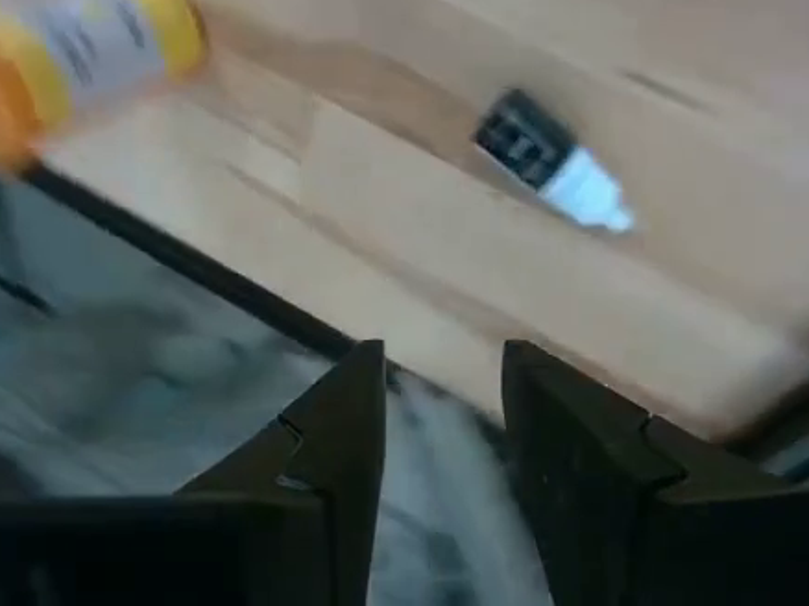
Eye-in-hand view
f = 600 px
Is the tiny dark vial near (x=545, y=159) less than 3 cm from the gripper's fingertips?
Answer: No
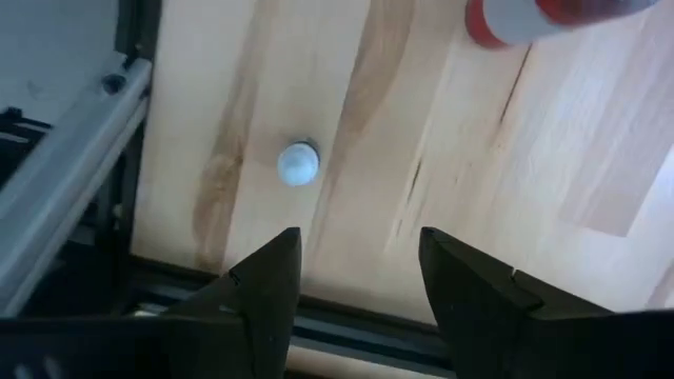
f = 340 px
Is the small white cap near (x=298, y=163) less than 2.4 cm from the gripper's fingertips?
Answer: No
